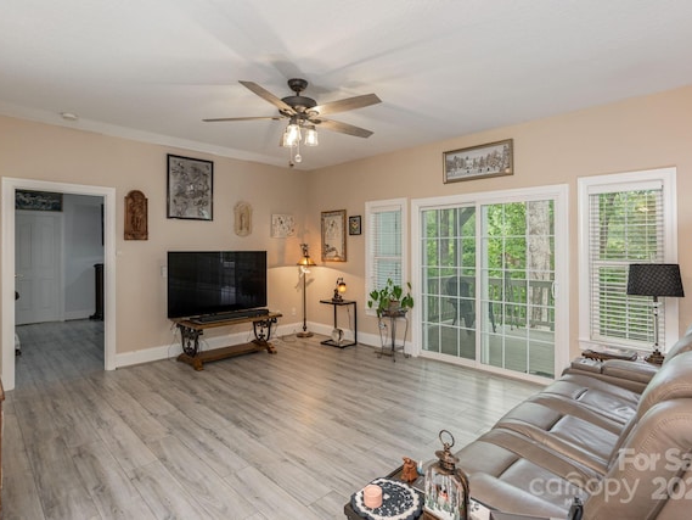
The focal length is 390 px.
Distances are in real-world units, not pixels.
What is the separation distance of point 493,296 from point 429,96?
236cm

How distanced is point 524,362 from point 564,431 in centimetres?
249

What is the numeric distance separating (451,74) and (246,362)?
3.96 meters

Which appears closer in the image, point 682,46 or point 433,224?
point 682,46

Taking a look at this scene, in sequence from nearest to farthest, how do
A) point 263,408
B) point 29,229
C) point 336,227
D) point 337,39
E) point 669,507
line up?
point 669,507 < point 337,39 < point 263,408 < point 336,227 < point 29,229

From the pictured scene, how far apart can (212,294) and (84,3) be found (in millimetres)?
3487

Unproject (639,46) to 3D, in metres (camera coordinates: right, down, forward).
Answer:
(1.99, -1.44, 2.57)

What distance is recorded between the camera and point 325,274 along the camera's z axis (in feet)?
20.8

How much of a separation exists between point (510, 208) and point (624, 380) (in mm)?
2248

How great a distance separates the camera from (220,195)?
5521 millimetres

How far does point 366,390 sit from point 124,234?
3373 mm

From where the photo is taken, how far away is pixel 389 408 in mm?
3456

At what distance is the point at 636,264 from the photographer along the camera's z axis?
3065 mm

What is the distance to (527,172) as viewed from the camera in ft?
13.5

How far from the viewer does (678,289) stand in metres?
2.92

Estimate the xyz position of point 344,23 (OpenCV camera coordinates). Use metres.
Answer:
(-0.01, -1.44, 2.36)

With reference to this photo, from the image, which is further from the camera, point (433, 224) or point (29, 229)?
point (29, 229)

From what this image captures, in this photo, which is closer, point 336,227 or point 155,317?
point 155,317

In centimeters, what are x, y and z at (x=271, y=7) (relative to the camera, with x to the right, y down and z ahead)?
(-42, -144, 222)

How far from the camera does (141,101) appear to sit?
3.63 metres

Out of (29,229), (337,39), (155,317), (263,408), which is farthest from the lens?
(29,229)

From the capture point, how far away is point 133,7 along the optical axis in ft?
7.31

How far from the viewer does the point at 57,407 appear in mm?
3542
